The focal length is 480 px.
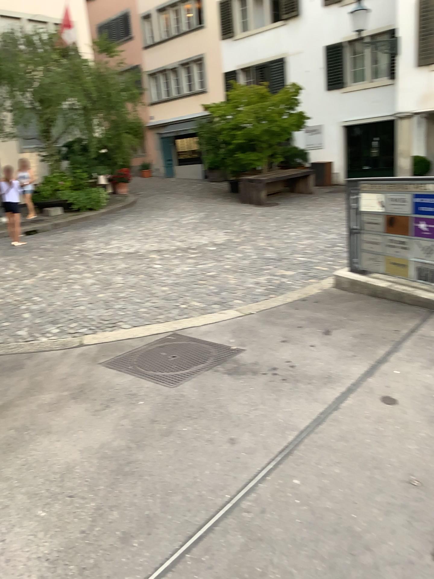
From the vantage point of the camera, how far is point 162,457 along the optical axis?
2410 millimetres

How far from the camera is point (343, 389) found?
296cm

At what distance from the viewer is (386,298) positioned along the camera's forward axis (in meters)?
4.73

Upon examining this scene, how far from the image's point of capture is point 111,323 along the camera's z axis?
4770 millimetres

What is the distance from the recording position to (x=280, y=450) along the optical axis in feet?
7.83

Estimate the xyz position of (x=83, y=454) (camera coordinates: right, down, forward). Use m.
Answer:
(-0.69, 0.86, 2.49)

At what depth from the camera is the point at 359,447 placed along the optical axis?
7.71 feet

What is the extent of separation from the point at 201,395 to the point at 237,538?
1.26 metres

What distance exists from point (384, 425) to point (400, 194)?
2.65 m

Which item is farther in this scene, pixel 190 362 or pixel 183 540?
pixel 190 362

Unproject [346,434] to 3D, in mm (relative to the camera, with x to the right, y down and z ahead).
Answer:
(657, 752, 2471)

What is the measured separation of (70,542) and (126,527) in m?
0.22

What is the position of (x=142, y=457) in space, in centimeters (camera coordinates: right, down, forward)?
(-38, 85, 243)

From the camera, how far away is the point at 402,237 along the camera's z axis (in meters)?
4.49

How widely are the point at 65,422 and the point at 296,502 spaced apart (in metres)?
1.48

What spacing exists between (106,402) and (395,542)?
1.89 m

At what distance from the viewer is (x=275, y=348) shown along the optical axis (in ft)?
12.4

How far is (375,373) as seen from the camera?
3131 mm

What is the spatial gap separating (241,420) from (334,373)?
0.83m
